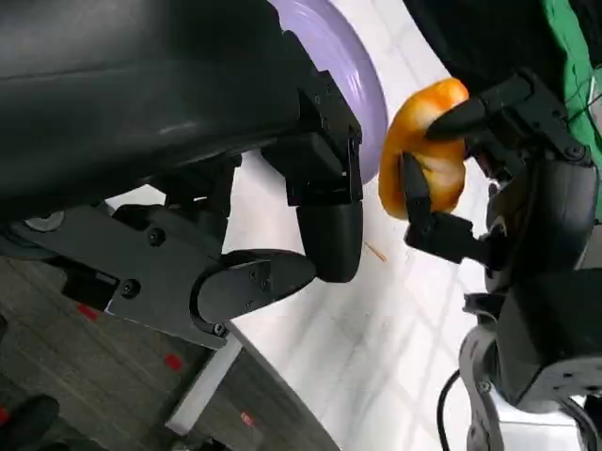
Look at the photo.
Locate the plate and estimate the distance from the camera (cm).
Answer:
(353, 66), 40.7 centimeters
